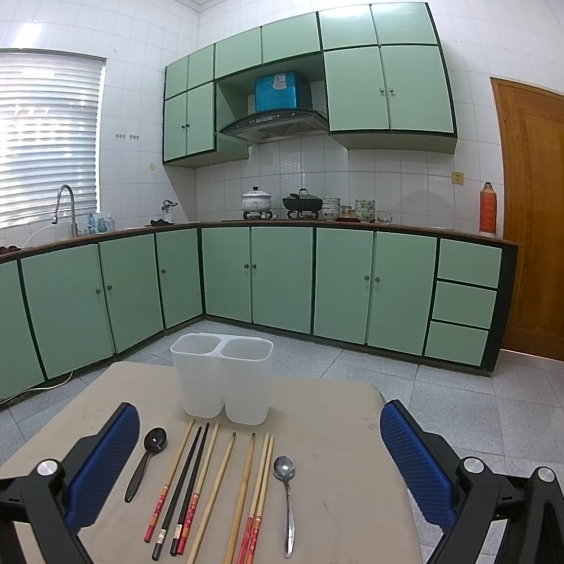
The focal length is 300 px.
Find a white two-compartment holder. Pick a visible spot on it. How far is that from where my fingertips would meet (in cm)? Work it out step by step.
Where the fingertips would meet: pixel (262, 400), depth ~ 12.9 cm
White two-compartment holder: pixel (220, 369), depth ~ 41.8 cm
Ahead = object depth - fingertip depth = 41.8 - 12.9 = 28.9 cm
Right of the fingertips ~ -5.7 cm
Down from the fingertips ~ 3.6 cm
Total distance = sqrt(ahead**2 + right**2 + down**2) = sqrt(28.9**2 + (-5.7)**2 + 3.6**2) = 29.7 cm
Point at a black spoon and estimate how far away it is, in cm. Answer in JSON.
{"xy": [155, 440], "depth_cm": 38.8}
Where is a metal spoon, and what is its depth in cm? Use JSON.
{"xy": [282, 466], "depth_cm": 35.2}
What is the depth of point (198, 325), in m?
2.258
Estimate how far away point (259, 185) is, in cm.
238.1
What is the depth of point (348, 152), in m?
1.902
